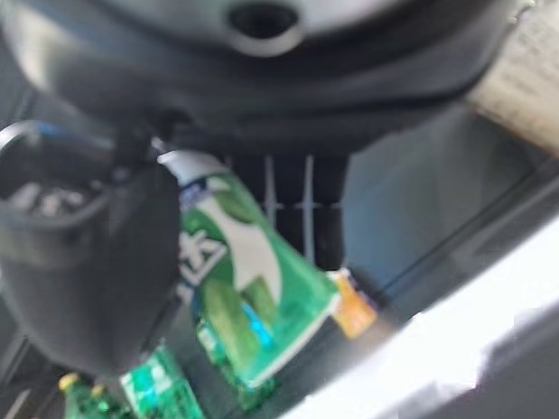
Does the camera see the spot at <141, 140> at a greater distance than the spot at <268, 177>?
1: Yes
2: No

2

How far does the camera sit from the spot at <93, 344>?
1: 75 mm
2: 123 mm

1

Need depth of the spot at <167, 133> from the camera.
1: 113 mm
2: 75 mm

2

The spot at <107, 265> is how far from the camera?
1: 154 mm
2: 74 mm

2

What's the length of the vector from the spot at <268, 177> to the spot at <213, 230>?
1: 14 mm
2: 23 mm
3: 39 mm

3

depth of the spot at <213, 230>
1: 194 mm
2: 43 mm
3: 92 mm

3

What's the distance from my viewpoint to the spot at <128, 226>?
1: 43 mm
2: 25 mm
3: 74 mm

3

